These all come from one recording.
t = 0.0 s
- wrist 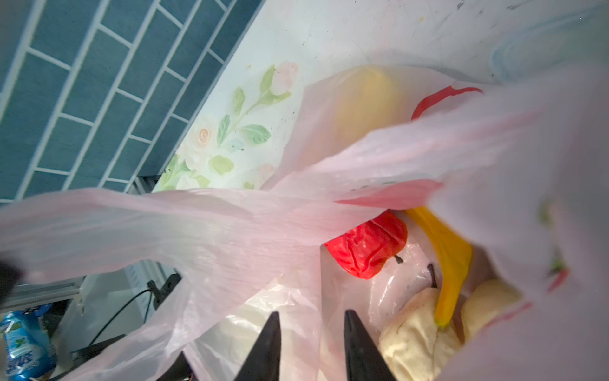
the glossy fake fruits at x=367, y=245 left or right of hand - Right
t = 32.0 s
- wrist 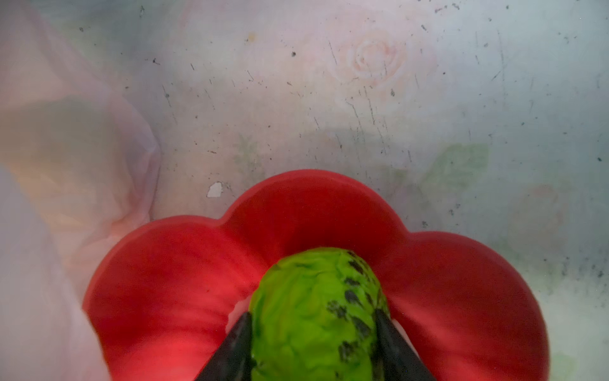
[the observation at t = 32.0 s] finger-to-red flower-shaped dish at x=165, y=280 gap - 0.08 meters
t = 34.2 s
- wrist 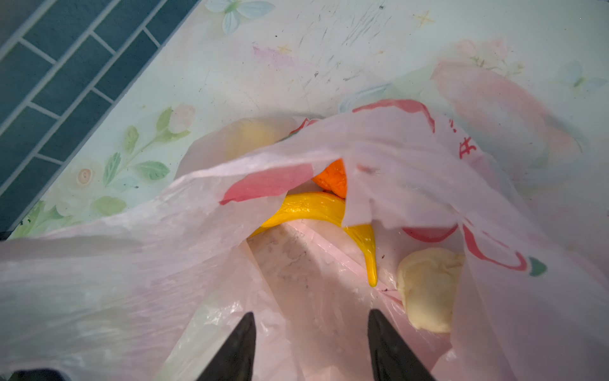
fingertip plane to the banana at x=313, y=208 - 0.14 meters
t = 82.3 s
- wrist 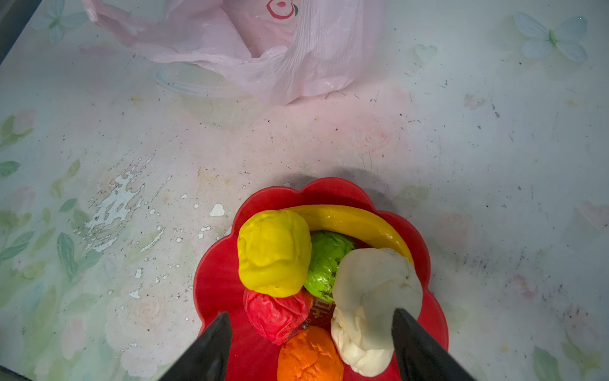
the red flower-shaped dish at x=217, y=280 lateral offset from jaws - Left 0.10 meters
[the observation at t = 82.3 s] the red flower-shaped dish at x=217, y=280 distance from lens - 0.24 meters
